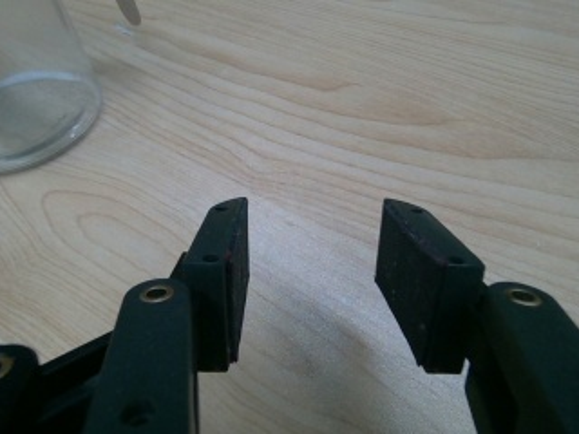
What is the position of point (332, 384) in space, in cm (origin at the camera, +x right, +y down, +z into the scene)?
(1.2, 4.8, 11.3)

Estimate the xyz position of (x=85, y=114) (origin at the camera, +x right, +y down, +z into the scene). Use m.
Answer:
(-0.098, -0.049, 0.186)

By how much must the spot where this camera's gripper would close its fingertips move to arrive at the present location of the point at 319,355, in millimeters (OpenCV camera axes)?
(2, 35, 6)

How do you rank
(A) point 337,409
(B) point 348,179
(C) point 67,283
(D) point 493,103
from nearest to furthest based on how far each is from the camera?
(A) point 337,409 < (C) point 67,283 < (B) point 348,179 < (D) point 493,103

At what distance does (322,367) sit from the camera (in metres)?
0.116

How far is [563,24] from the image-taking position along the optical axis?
0.227 metres

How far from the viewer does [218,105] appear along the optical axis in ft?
0.618

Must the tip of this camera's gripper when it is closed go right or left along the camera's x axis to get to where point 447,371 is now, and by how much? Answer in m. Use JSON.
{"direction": "right", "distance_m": 0.025}

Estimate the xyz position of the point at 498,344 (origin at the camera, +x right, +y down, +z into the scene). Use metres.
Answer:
(0.032, 0.020, 0.061)

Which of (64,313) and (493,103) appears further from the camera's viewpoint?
(493,103)

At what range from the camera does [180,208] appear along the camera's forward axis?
0.152 metres

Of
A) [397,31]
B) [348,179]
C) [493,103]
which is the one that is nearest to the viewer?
[348,179]

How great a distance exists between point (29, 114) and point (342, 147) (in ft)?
0.467

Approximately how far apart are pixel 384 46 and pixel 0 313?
0.214 meters

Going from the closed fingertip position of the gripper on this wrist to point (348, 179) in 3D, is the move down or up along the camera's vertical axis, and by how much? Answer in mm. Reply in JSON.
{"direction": "up", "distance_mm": 21}

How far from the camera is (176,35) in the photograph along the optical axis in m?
0.227

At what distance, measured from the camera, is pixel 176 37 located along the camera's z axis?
227 mm

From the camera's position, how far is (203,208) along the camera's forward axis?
15.1 cm

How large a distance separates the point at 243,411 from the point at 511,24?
24.8cm

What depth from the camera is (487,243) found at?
0.141m

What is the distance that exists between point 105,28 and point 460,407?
0.862 ft

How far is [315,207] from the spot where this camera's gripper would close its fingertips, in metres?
0.040

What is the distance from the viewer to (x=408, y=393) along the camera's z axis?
0.112 meters

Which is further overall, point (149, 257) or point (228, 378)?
point (149, 257)

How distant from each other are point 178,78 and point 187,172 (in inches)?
2.68

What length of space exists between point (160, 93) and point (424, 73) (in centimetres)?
13.4

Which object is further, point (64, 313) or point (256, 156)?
point (256, 156)
